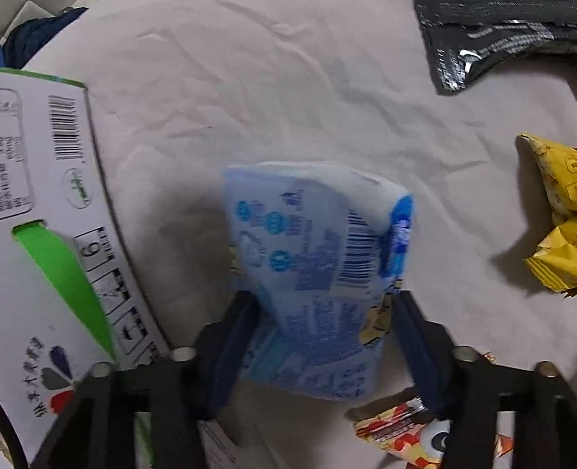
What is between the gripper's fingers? A light blue and white pack with a barcode is between the gripper's fingers.
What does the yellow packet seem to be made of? Shiny plastic or foil
Tell me the distance from the camera to the grey tablecloth at [248, 60]. 10.7 cm
What's the spatial distance between the point at [338, 97] and the point at [181, 179]? 7.5 cm
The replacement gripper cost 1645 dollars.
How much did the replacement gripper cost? The replacement gripper cost 1645 dollars.
Give me the range from the camera to the orange snack bag at [421, 436]. 11.9 cm
Distance of the light blue tissue pack at [315, 257] from the lens? 9.3 cm
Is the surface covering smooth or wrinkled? Slightly wrinkled
